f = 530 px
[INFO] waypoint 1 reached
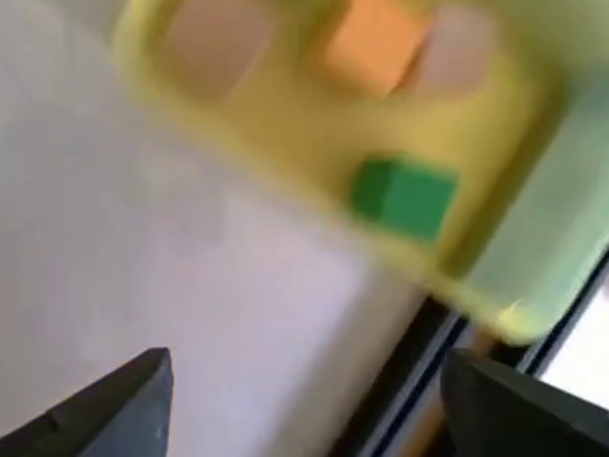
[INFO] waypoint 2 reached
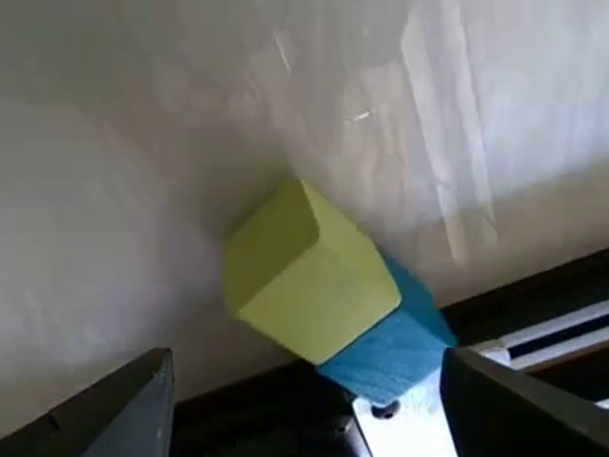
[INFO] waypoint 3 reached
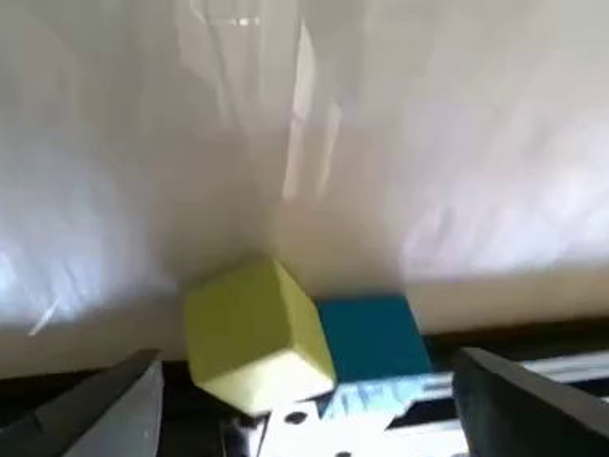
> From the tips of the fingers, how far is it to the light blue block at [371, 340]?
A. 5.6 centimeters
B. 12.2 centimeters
A
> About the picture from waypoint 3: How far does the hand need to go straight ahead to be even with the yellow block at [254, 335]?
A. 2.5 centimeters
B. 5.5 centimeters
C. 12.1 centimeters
A
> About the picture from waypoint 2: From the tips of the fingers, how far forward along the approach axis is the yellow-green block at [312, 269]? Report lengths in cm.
1.5 centimeters
